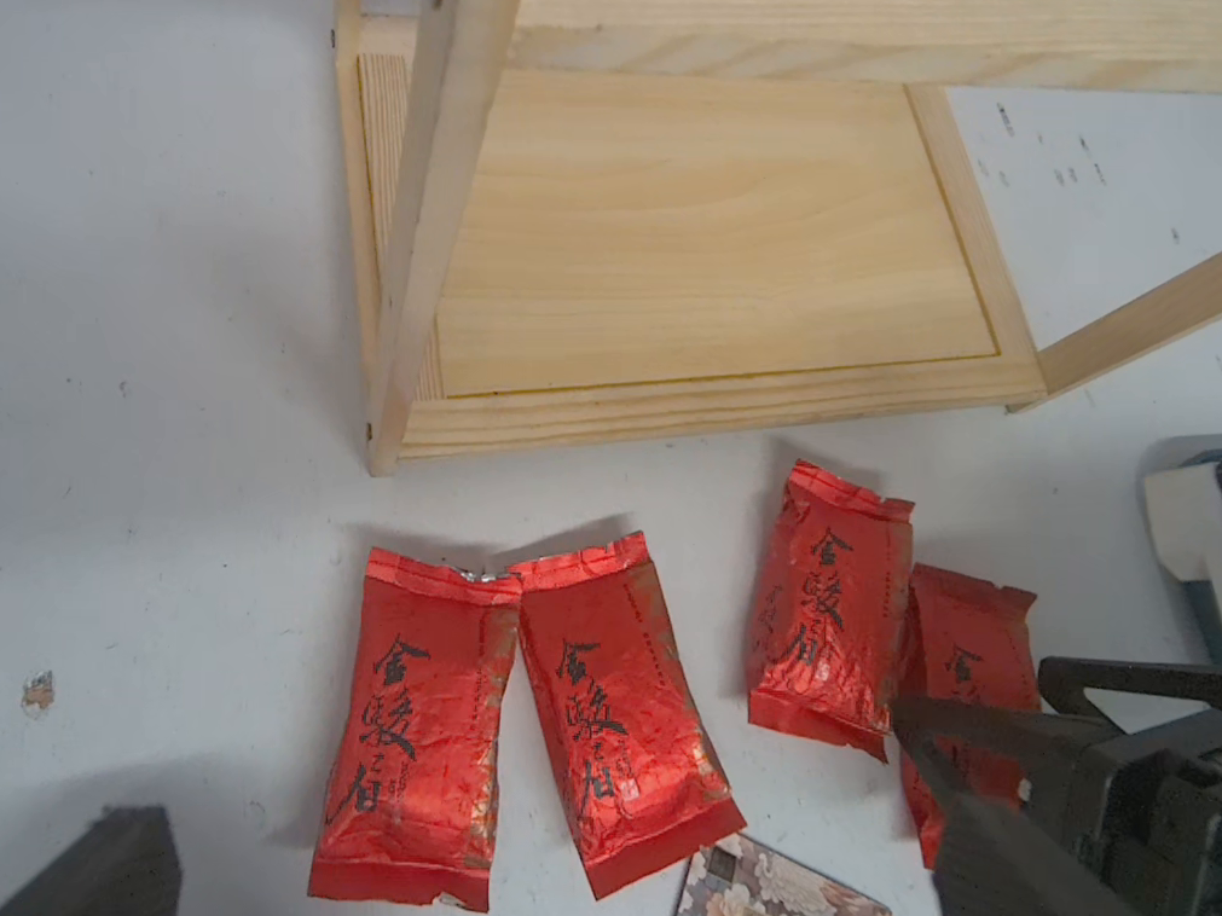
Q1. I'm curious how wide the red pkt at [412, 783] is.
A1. I'd estimate 4.8 cm.

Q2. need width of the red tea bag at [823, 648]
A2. Something like 5.3 cm.

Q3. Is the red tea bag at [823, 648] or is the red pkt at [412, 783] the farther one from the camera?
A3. Looks like the red tea bag.

